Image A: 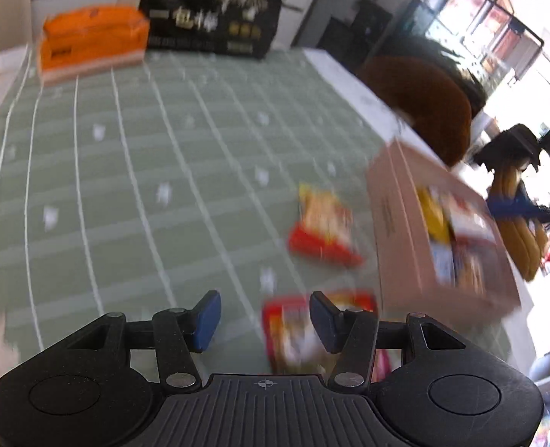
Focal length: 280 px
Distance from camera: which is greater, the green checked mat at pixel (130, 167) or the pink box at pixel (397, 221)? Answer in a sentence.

Between the pink box at pixel (397, 221) and the green checked mat at pixel (130, 167), the one that lies farther from the camera is the pink box.

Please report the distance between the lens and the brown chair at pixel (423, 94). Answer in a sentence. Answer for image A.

The camera sees the brown chair at pixel (423, 94) at a depth of 86.1 cm.

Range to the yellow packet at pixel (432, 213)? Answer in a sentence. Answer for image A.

Relative to the camera, the yellow packet at pixel (432, 213) sits at a depth of 29.2 cm.

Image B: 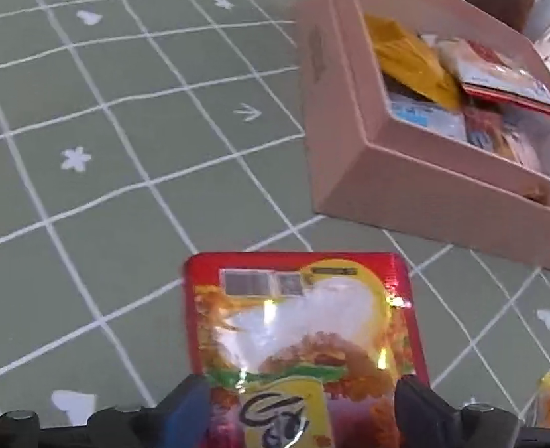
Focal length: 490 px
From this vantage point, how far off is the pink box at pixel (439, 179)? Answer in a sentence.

The camera is separated from the pink box at pixel (439, 179) by 22.3 cm.

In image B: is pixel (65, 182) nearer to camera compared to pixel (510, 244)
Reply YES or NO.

YES

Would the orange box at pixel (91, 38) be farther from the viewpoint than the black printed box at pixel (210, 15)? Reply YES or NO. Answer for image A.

NO

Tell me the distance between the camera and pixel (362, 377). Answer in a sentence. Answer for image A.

Measured from the camera, pixel (362, 377) is 6.1 cm away.

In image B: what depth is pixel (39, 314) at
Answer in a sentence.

Along the camera's viewing axis, pixel (39, 314) is 16.4 cm out.

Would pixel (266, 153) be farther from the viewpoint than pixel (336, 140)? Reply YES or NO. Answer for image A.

NO

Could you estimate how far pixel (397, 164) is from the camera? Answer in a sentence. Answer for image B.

Pixel (397, 164) sits 21.5 cm from the camera.

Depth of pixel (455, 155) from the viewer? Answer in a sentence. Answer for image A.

The camera sees pixel (455, 155) at a depth of 84.9 cm.

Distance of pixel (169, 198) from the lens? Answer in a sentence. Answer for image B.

The distance from the camera to pixel (169, 198) is 21.5 cm.

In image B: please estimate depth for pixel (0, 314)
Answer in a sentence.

The image puts pixel (0, 314) at a depth of 15.8 cm.

